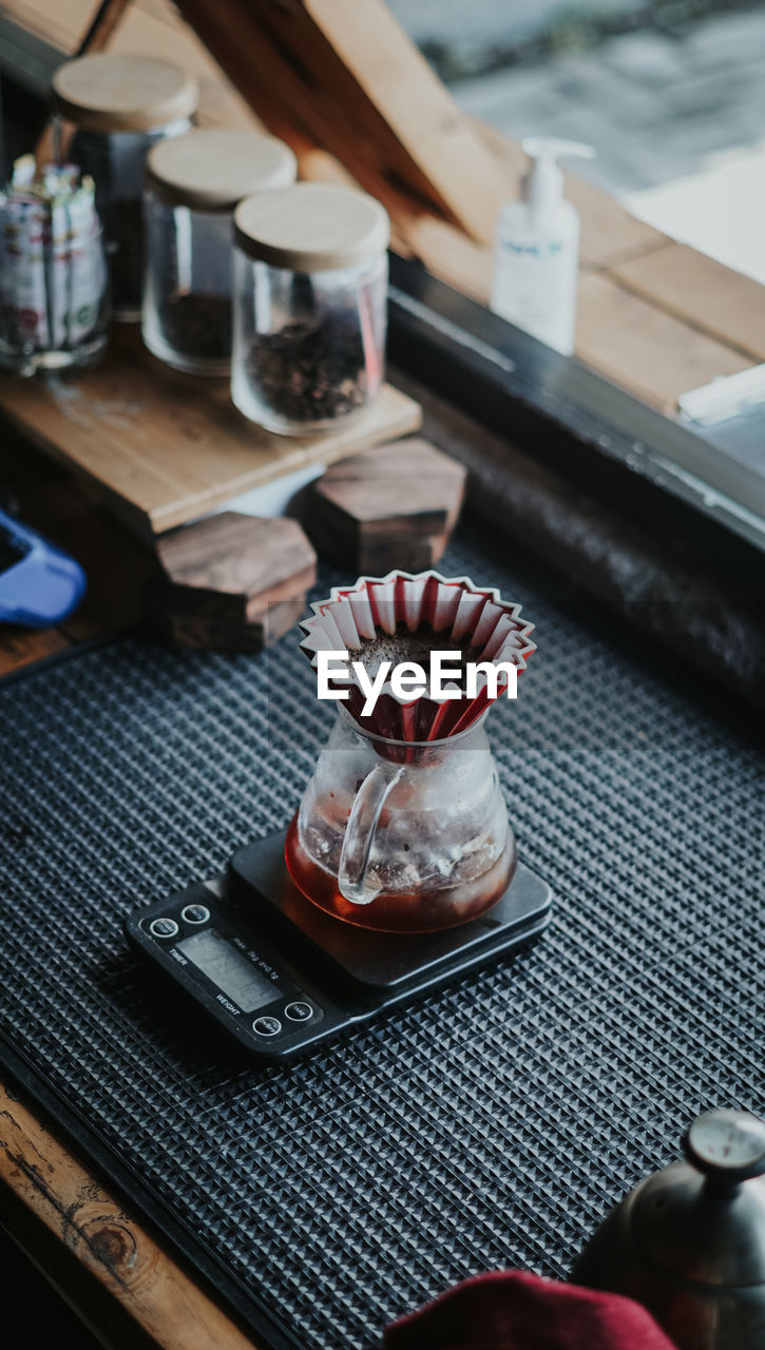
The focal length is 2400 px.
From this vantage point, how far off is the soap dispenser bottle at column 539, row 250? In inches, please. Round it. 59
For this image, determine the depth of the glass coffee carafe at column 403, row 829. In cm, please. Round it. 114
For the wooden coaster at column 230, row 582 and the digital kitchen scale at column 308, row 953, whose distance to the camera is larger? wooden coaster
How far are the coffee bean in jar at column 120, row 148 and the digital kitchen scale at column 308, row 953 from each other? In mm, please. 598
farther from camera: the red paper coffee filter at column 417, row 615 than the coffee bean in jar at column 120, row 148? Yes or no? No.
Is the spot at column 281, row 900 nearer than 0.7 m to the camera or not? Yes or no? No.
